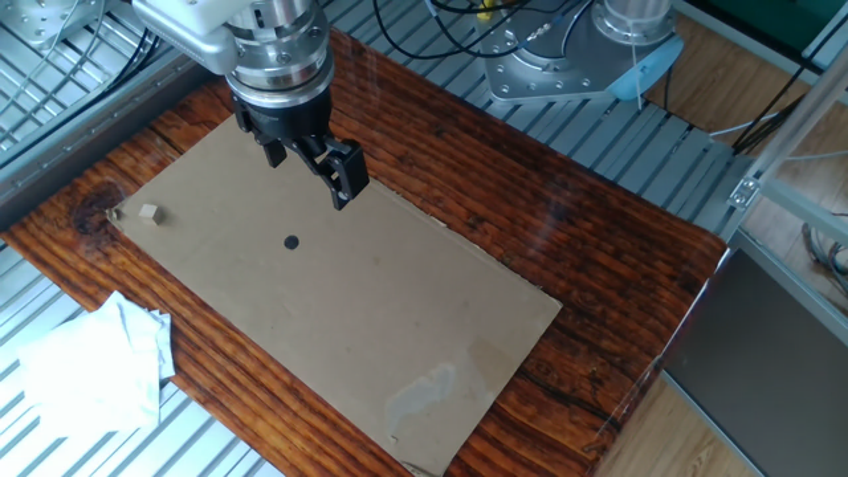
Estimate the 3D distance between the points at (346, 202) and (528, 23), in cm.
51.9
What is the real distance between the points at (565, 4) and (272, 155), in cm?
51.6
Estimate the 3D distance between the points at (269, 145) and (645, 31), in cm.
52.1
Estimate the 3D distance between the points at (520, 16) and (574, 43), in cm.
12.0
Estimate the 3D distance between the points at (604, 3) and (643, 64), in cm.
9.9
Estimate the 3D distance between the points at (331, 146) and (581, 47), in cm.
51.4
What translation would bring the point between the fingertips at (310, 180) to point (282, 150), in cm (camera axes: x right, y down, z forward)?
-3.1, -3.3, 0.6
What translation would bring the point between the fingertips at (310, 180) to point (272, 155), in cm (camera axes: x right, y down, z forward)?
-3.9, -2.6, -0.5
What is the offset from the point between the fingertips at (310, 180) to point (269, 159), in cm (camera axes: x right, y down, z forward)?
-4.3, -2.2, -0.2
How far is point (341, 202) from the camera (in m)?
0.617
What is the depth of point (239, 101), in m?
0.581
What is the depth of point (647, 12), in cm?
78.5
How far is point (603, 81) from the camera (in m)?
0.904
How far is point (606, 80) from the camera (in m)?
0.897
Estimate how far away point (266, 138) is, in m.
0.592
